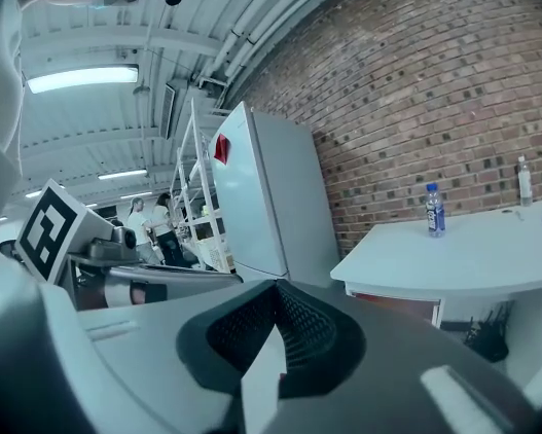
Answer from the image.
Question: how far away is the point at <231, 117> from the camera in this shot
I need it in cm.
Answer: The camera sees the point at <231, 117> at a depth of 69.6 centimetres.

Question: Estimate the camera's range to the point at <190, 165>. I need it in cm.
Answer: Relative to the camera, the point at <190, 165> sits at a depth of 197.8 centimetres.

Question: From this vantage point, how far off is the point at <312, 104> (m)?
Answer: The estimated depth of the point at <312, 104> from the camera is 0.945 metres.

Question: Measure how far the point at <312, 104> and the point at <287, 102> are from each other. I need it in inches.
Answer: distance from the point at <312, 104> to the point at <287, 102> is roughly 10.4 inches

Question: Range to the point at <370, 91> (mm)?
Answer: The point at <370, 91> appears at a camera distance of 634 millimetres.

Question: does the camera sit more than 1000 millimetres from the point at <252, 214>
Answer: nope

